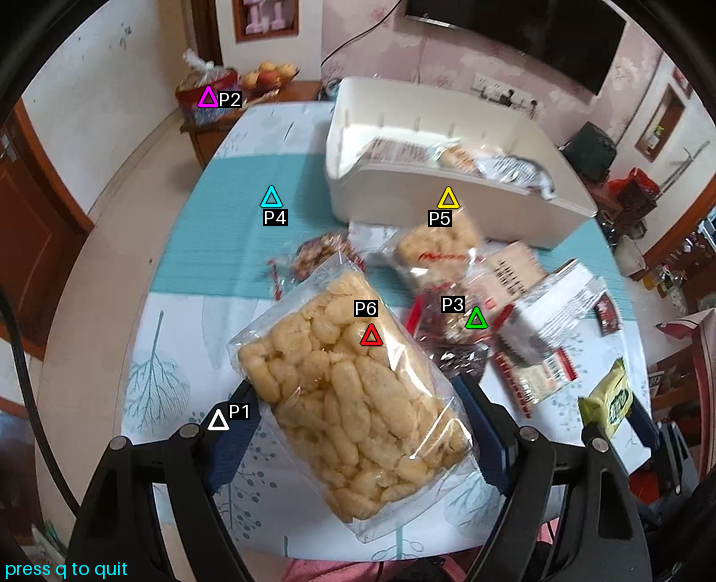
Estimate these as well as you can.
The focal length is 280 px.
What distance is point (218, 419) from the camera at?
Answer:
Approx. 7.5 cm.
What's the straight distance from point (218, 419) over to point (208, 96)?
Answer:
Approx. 102.5 cm.
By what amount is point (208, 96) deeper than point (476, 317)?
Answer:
Approx. 41.2 cm.
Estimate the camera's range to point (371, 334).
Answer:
Approx. 9.1 cm.
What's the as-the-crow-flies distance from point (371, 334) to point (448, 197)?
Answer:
Approx. 20.3 cm.
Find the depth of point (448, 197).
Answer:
Approx. 23.9 cm.
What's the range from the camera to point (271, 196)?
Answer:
Approx. 30.9 cm.
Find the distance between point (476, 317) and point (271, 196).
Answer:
Approx. 26.7 cm.
